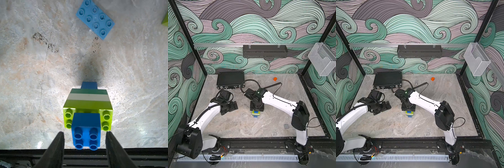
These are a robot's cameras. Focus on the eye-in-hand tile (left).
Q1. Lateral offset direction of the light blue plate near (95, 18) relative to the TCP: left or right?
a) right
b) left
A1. a) right

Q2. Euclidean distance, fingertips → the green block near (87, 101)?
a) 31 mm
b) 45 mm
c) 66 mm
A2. b) 45 mm

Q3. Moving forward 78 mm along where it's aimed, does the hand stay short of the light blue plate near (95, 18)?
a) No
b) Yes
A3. b) Yes

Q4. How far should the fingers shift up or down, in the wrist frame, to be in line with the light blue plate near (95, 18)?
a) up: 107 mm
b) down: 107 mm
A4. a) up: 107 mm

